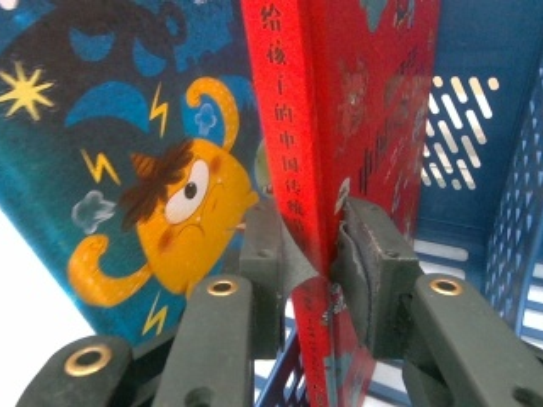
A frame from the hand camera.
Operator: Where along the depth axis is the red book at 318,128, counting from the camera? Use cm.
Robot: 8.2cm
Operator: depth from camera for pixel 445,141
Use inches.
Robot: 10.2in
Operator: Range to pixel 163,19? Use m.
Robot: 0.156m
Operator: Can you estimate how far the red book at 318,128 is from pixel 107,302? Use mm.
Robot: 122mm
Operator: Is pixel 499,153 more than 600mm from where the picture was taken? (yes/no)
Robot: No
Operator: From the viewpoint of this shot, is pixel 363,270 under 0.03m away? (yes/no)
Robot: No
